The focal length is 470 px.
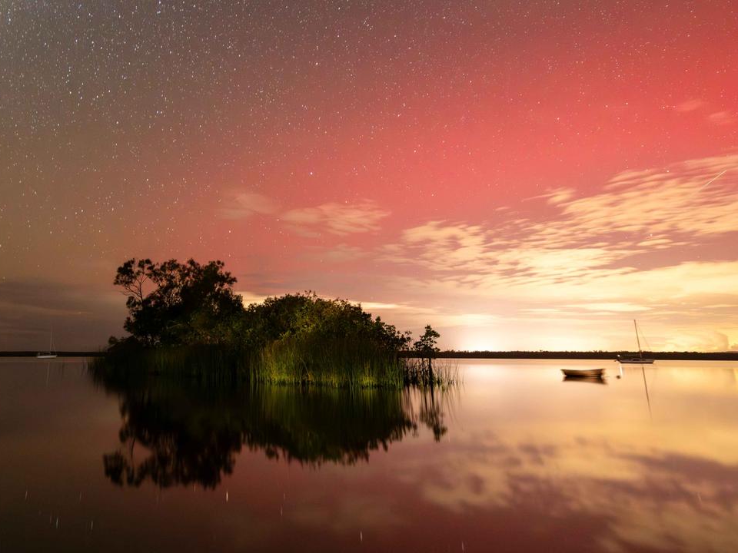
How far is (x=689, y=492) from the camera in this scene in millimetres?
7564

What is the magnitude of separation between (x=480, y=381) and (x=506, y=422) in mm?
20604

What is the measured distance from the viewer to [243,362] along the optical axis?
31932 mm

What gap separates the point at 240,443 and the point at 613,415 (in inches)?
511

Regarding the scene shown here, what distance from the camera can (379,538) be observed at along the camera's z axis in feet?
19.1

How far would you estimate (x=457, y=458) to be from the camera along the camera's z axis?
10206 millimetres

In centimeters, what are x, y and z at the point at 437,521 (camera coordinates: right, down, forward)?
(93, 331, 634)

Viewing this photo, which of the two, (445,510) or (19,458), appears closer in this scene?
(445,510)

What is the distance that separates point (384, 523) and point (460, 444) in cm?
578

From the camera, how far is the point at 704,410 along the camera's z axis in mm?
17795

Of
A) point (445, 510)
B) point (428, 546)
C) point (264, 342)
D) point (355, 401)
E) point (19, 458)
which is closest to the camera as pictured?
point (428, 546)

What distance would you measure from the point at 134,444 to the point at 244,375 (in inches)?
782

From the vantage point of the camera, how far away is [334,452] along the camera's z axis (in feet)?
35.5

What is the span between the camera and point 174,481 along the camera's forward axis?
860cm

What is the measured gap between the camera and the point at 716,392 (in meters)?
25.0

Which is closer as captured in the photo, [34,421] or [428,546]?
[428,546]

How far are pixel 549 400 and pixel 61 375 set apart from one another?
136 feet

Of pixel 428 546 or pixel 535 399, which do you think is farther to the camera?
pixel 535 399

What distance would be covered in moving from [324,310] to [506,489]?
76.4ft

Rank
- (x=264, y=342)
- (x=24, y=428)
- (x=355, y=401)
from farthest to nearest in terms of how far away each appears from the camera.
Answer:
1. (x=264, y=342)
2. (x=355, y=401)
3. (x=24, y=428)

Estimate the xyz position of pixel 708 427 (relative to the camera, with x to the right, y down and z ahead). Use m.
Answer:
(10.45, 4.67, 14.03)

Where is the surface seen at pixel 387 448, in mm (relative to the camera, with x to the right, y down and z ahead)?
(445, 4070, 11173)

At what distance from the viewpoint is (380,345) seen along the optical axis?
26341 millimetres
